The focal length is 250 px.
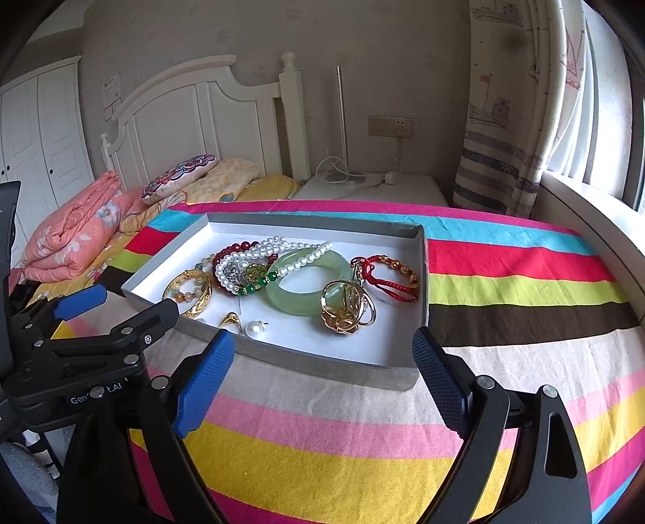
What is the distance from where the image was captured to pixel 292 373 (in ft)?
0.526

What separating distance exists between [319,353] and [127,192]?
130.1 cm

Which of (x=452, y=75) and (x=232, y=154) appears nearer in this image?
(x=452, y=75)

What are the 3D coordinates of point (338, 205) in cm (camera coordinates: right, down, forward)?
(2.2, -9.4, 37.3)

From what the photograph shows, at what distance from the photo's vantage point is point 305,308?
19.3 centimetres

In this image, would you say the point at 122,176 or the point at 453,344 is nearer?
the point at 453,344

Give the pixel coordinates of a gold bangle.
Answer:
(202, 300)

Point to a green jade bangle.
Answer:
[308,289]

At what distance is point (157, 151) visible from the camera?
107.1 centimetres

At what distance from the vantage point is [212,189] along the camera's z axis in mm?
812

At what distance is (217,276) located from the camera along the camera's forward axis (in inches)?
8.72

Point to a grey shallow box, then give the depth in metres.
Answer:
[323, 365], 0.143 metres

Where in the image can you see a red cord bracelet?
(387, 279)

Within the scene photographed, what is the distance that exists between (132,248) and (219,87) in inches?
36.45

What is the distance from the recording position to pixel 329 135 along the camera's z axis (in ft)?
3.070

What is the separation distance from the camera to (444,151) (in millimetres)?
862

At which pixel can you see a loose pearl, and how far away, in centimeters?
(255, 327), 18.9 centimeters

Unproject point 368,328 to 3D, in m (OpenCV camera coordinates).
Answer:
(0.034, 0.048, 0.185)

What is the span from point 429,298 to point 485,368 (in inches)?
3.24

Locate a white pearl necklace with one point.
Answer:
[257,251]

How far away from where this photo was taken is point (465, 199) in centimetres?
65.1

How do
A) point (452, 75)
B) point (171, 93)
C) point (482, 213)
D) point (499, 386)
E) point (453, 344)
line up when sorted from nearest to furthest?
point (499, 386)
point (453, 344)
point (482, 213)
point (452, 75)
point (171, 93)

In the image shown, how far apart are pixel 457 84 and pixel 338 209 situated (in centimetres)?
86.2
